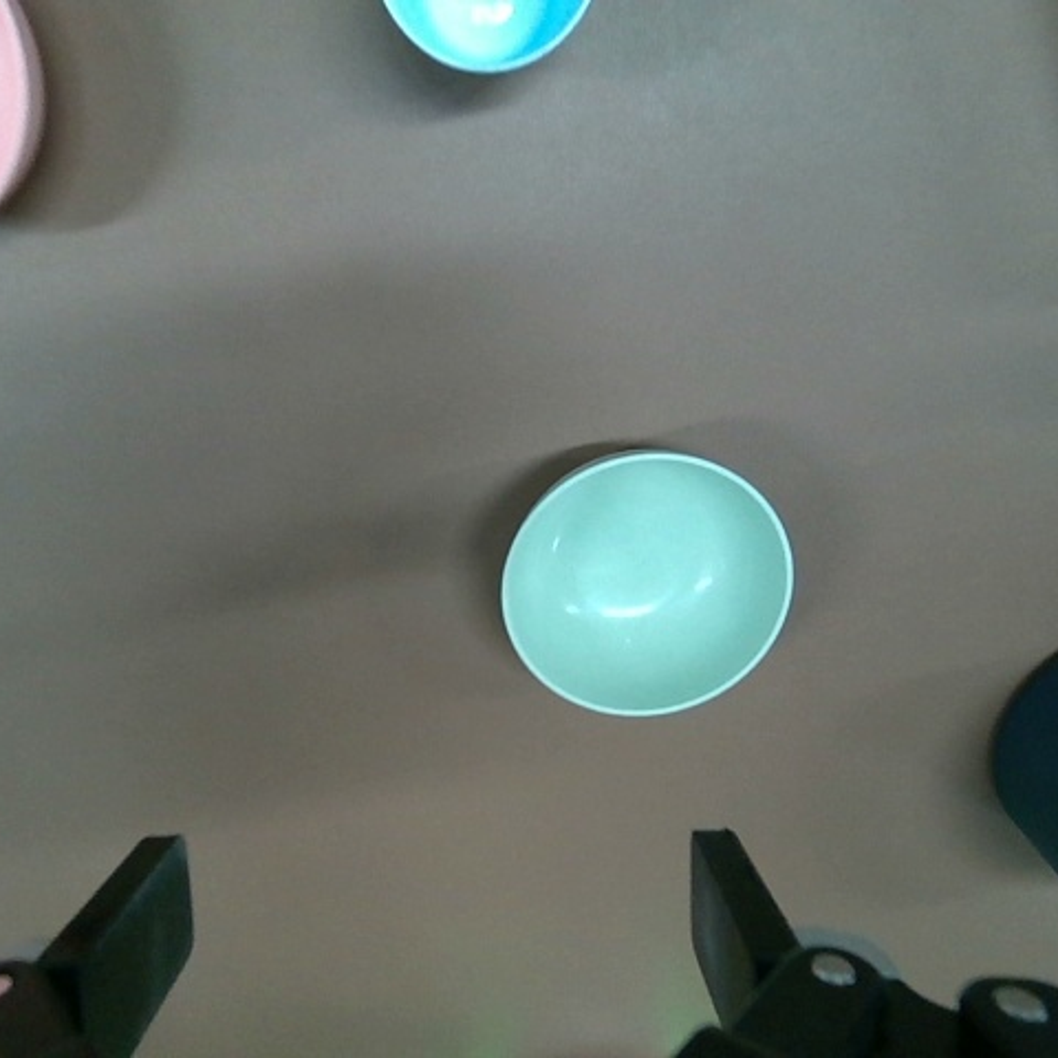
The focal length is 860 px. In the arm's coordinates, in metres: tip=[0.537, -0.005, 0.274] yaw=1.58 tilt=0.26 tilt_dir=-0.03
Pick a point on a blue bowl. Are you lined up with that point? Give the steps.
Blue bowl: pixel (466, 34)
Going straight down, the gripper lands at: (476, 446)
Gap right in the image ≈ 0.000 m
Gap up in the image ≈ 0.176 m
Image right, in the arm's axes = (cos(yaw), sin(yaw)) = (cos(1.58), sin(1.58)) = (-0.009, 1.000)
Image up, in the arm's axes = (-sin(yaw), cos(yaw)) = (-1.000, -0.009)
Move = gap right * image right + gap up * image up = 0.000 * (-0.009, 1.000) + 0.176 * (-1.000, -0.009) = (-0.176, -0.002) m
New position = tip + move = (0.537, -0.005) + (-0.176, -0.002) = (0.361, -0.007) m
Length of the move = sqrt((-0.176)^2 + (-0.002)^2) = 0.176 m
Lined up (within 0.02 m)? 0.176 >= 0.02, so no
